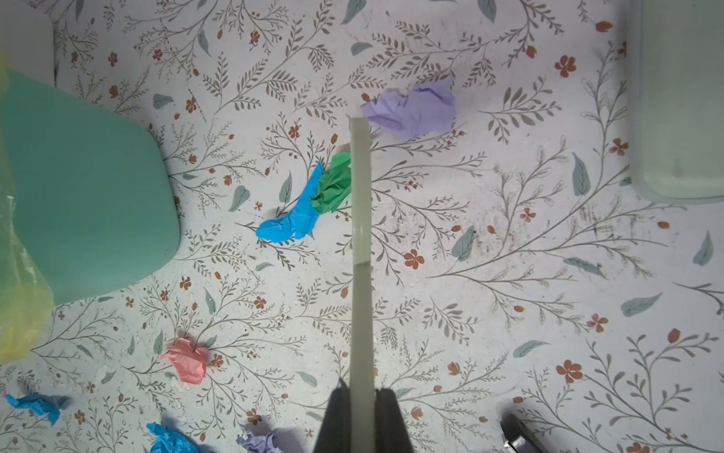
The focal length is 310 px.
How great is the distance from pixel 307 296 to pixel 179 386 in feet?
0.682

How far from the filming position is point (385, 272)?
1.009ft

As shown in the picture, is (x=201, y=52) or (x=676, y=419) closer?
(x=676, y=419)

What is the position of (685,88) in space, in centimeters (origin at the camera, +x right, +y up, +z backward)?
(22.3, 8.9, -20.9)

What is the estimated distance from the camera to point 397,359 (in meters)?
0.303

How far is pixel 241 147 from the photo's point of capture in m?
0.355

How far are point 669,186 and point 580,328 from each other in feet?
0.400

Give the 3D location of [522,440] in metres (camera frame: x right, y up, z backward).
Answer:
(0.133, -0.166, -0.247)

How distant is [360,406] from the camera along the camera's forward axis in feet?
0.264

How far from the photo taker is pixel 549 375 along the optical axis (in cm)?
26.6

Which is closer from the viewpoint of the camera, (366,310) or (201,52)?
(366,310)

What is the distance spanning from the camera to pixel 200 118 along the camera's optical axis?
37.0 centimetres

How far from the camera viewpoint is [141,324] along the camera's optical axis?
0.392 meters

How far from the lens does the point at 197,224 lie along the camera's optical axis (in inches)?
14.56

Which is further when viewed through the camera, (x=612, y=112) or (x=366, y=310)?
(x=612, y=112)

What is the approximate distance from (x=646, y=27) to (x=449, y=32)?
148 mm

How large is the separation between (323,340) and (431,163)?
8.07 inches
